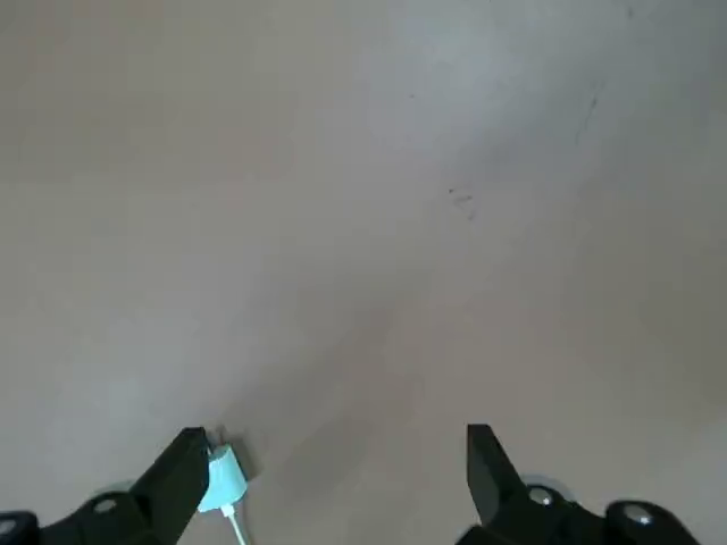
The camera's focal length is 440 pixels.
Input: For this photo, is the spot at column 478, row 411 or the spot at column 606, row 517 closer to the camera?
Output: The spot at column 606, row 517.
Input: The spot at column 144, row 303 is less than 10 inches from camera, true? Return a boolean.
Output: False
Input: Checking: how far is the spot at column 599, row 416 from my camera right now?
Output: 15.3 inches.
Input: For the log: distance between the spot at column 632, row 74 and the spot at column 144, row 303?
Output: 17.4 inches.
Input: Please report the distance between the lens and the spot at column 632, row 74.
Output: 13.5 inches.
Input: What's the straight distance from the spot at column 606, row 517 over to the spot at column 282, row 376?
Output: 12.6 inches.
